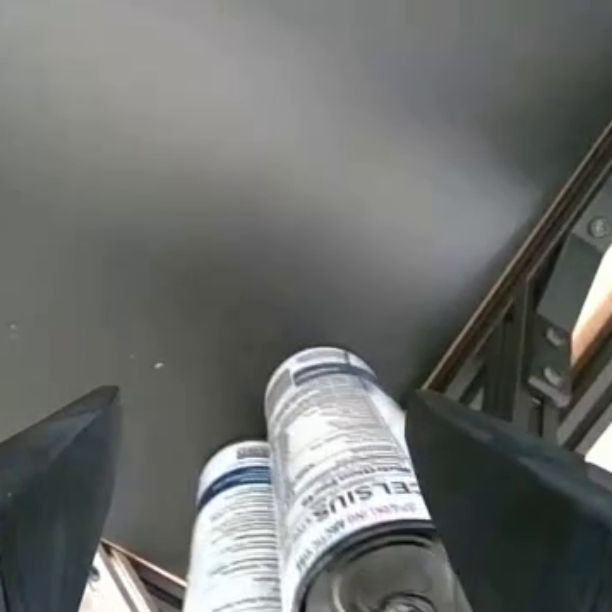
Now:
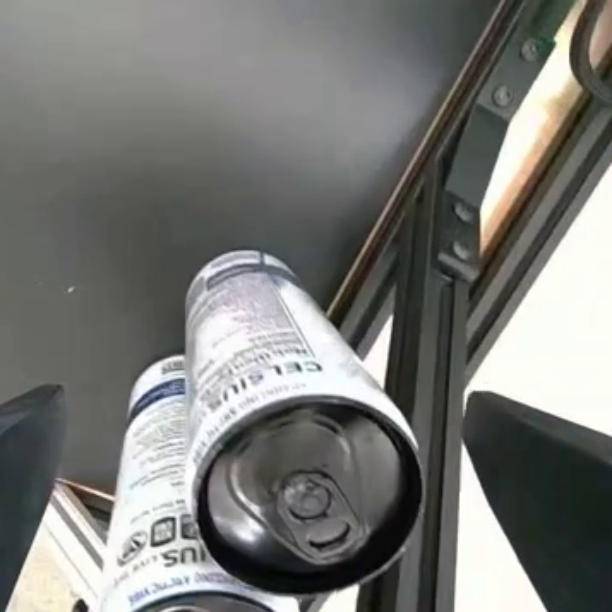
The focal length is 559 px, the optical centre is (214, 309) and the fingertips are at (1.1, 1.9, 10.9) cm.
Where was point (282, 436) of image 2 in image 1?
[389, 555]
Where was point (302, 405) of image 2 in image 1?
[411, 528]
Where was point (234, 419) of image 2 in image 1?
[343, 532]
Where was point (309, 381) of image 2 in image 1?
[417, 504]
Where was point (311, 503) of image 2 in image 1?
out of view
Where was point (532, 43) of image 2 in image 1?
out of view
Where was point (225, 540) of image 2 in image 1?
out of view
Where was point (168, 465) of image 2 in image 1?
[249, 558]
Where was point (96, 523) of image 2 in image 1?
[152, 600]
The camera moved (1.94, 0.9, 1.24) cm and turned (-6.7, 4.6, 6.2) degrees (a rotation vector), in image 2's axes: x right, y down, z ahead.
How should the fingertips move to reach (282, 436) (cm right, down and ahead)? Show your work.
In image 1: (389, 555)
Lens distortion: small
Without the rotation = (389, 555) rotated by (6.7, -4.6, -6.2) degrees = (355, 460)
Parallax in x = 355 - 282 = 73 px
Pixels from centre = 355 - 214 = 141 px
Depth = (focal length * move right - pixels from centre * move ahead) / parallax = (559 * 1.94 - 141 * 1.24) / 73 = (1084.46 - 174.84) / 73 = 909.62 / 73 = 12.5 cm
Right of the camera = (x - centre x) * depth / focal length = (282 - 214) * 12.5 / 559 = 1.5 cm
Down from the camera = (y - centre y) * depth / focal length = (436 - 309) * 12.5 / 559 = 2.8 cm
Offset = (right, down, depth) - fingertips = (1.5, 2.8, 12.5) - (1.1, 1.9, 10.9) = (0.4, 0.9, 1.6) cm
Is that point where the fingertips would close? maybe
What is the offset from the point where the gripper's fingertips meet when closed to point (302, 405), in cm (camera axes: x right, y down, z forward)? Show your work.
In image 1: (411, 528)
Lens distortion: small
Without the rotation = (411, 528) rotated by (6.7, -4.6, -6.2) degrees = (374, 433)
Parallax in x = 374 - 302 = 72 px
Pixels from centre = 374 - 214 = 160 px
Depth = (focal length * move right - pixels from centre * move ahead) / parallax = (559 * 1.94 - 160 * 1.24) / 72 = (1084.46 - 198.4) / 72 = 886.06 / 72 = 12.3 cm
Right of the camera = (x - centre x) * depth / focal length = (302 - 214) * 12.3 / 559 = 1.9 cm
Down from the camera = (y - centre y) * depth / focal length = (405 - 309) * 12.3 / 559 = 2.1 cm
Offset = (right, down, depth) - fingertips = (1.9, 2.1, 12.3) - (1.1, 1.9, 10.9) = (0.8, 0.2, 1.4) cm
Is that point where the fingertips would close? maybe
